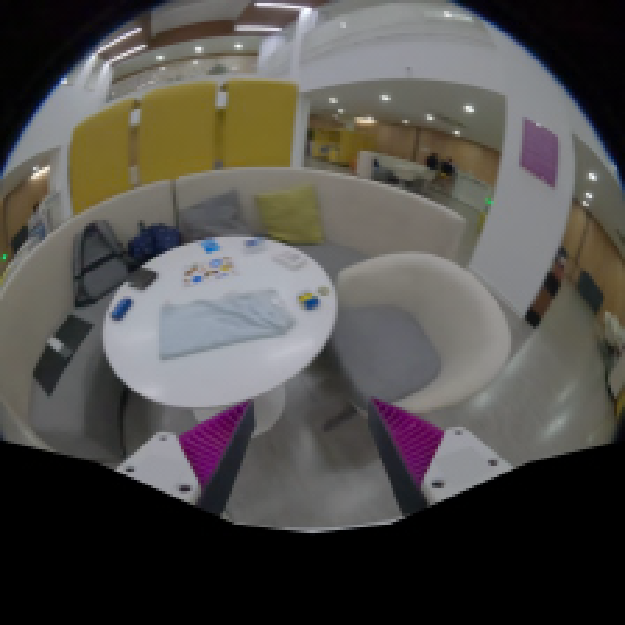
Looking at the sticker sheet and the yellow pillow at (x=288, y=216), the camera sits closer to the sticker sheet.
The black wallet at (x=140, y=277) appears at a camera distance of 74.8 centimeters.
